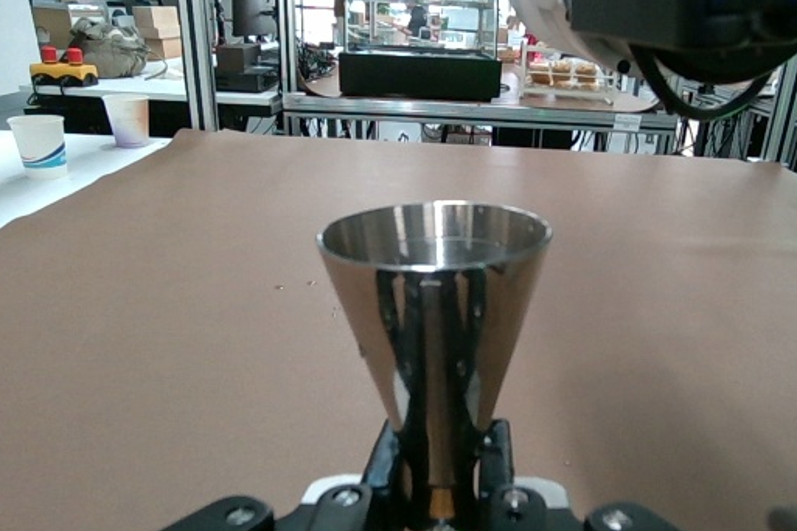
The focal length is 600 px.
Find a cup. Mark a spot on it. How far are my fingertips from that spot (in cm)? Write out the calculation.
Where the fingertips would meet: at (445, 474), depth ≈ 16.4 cm
Cup: at (38, 135), depth ≈ 87.0 cm
Ahead = object depth - fingertip depth = 87.0 - 16.4 = 70.6 cm
Right of the fingertips ≈ -63.9 cm
Down from the fingertips ≈ -22.5 cm
Total distance = √(ahead² + right² + down²) = √(70.6² + (-63.9)² + (-22.5)²) = 97.8 cm
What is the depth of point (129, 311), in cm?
51.4
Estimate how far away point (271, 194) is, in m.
0.84
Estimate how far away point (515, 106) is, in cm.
179.8
